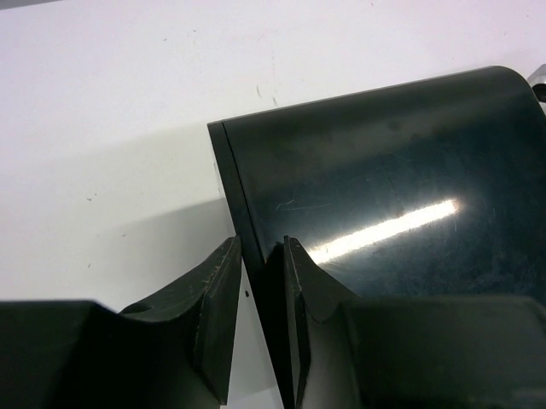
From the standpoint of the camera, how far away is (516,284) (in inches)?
6.23

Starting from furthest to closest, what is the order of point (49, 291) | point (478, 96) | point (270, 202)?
point (49, 291) > point (478, 96) > point (270, 202)

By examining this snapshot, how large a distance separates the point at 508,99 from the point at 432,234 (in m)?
0.096

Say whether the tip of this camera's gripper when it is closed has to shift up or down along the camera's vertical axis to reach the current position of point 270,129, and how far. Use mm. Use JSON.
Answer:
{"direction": "up", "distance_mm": 57}

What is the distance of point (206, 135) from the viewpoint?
1.168 ft

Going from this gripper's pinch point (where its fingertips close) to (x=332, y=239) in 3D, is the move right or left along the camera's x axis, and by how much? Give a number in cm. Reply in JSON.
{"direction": "right", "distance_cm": 3.3}

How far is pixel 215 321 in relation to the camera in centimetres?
9.3

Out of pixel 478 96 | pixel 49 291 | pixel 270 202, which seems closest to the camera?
pixel 270 202

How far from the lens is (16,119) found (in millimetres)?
340

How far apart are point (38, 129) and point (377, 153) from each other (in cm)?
34.4

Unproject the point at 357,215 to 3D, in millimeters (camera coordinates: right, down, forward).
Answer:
(38, 5, 159)

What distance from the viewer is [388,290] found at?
0.489ft

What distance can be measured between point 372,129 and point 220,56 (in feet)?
0.893

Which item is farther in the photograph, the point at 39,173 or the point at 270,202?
the point at 39,173

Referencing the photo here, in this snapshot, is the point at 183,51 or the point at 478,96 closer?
the point at 478,96

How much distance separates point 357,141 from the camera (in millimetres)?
170

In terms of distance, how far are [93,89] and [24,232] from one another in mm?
161

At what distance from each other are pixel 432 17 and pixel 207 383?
0.502 m

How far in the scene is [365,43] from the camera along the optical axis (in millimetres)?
408

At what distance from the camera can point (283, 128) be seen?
0.169 meters

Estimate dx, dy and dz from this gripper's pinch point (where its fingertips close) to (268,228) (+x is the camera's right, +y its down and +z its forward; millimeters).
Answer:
(3, -8, 4)

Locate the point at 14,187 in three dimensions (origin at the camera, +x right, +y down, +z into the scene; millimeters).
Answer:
(-255, -17, 322)

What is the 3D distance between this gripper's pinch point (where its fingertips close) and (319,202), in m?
0.035

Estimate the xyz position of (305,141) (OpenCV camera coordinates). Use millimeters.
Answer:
(15, -32, 167)

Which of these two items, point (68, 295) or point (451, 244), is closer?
point (451, 244)

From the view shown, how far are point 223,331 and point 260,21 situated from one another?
39.3 centimetres

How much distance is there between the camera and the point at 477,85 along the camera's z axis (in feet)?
0.616
